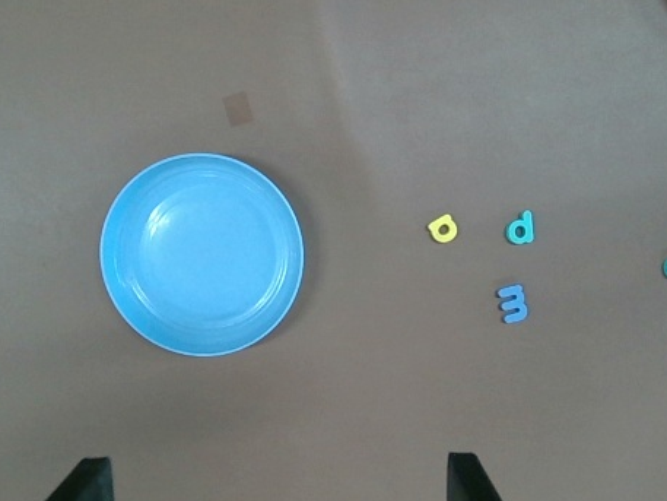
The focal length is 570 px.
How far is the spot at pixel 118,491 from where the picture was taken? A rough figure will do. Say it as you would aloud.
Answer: fifty-nine centimetres
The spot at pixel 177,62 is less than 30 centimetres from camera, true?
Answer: nope
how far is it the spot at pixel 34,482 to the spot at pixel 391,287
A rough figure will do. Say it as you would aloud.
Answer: forty-three centimetres
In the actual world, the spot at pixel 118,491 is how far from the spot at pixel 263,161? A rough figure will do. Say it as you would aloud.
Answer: thirty-eight centimetres
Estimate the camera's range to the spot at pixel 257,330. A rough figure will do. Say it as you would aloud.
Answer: fifty-six centimetres
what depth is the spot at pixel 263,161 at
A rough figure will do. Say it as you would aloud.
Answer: fifty-six centimetres
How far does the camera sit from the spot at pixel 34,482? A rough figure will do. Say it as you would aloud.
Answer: fifty-nine centimetres
